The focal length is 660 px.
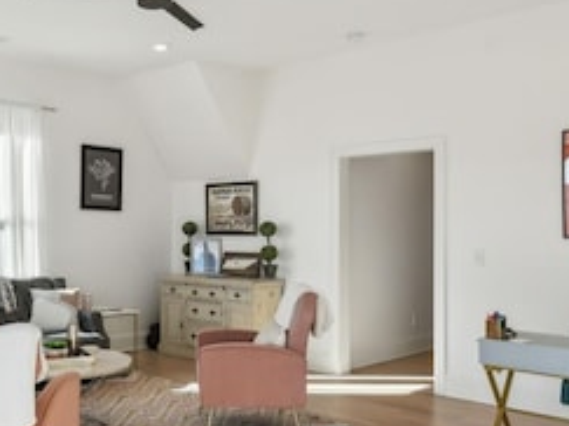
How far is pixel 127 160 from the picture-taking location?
7317mm

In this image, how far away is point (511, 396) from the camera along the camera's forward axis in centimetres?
545

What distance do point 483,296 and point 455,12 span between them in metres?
2.21

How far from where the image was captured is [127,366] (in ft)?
13.5

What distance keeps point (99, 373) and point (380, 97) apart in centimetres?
363

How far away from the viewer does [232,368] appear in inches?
167

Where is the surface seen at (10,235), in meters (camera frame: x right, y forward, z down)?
(-2.62, 5.92, 0.21)

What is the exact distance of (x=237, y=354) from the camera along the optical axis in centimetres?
423

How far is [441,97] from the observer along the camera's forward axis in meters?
5.85

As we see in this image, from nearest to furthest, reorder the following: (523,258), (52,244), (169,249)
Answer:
(523,258) < (52,244) < (169,249)

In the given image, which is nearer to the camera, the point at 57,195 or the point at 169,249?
the point at 57,195

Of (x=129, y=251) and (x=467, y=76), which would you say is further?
(x=129, y=251)

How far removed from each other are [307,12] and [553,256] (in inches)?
101

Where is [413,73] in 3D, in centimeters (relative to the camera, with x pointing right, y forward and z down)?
(103, 601, -118)

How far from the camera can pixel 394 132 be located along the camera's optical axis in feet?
20.0

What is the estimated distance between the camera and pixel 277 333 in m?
4.48

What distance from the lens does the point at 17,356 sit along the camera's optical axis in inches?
99.2

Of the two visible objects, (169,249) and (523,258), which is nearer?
(523,258)

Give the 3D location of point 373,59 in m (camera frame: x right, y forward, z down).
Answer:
(0.73, 6.25, -1.37)

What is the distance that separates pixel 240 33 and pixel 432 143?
186 centimetres

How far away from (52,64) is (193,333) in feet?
10.3

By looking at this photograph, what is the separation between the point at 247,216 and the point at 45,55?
8.64 feet

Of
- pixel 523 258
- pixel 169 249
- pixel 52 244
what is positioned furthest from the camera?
pixel 169 249
